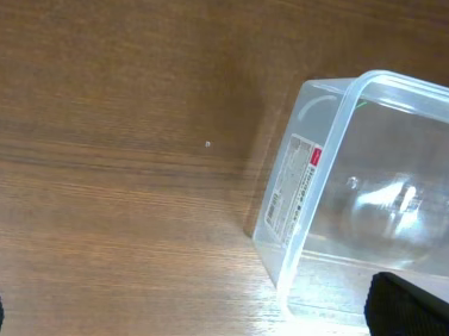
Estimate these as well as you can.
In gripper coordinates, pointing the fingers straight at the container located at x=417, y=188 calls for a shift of 23.3 centimetres to the right and 12.7 centimetres down.
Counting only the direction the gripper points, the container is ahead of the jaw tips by 26.6 centimetres.
